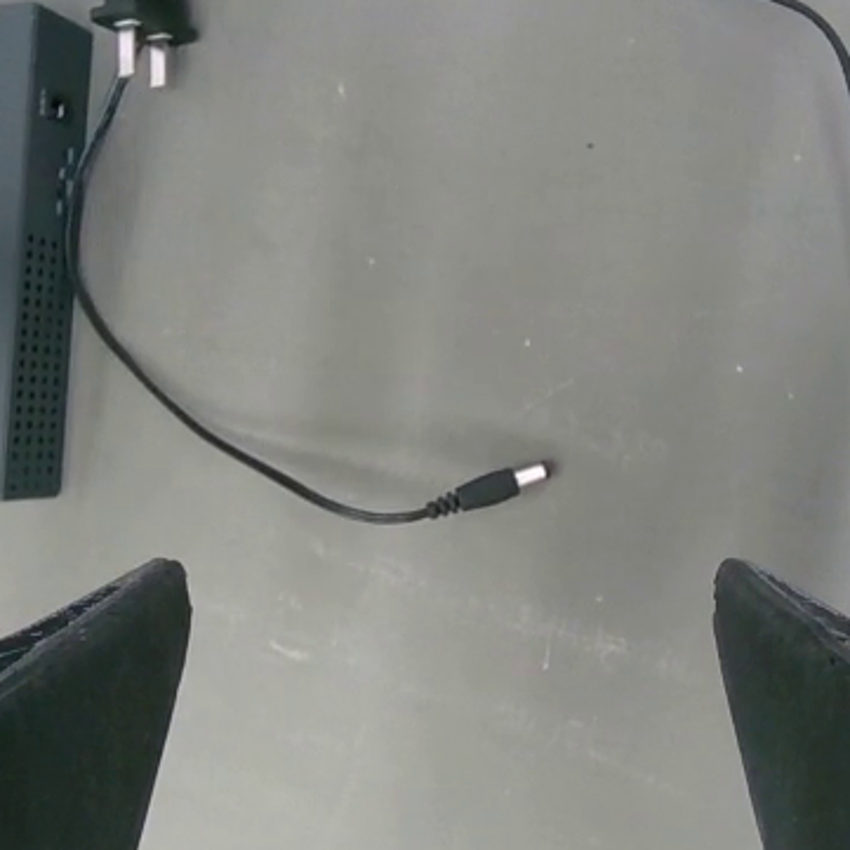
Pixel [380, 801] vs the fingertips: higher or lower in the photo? lower
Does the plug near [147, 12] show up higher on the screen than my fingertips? yes
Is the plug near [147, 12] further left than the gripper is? yes
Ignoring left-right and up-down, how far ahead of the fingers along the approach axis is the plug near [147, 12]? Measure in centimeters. 20.5 centimeters
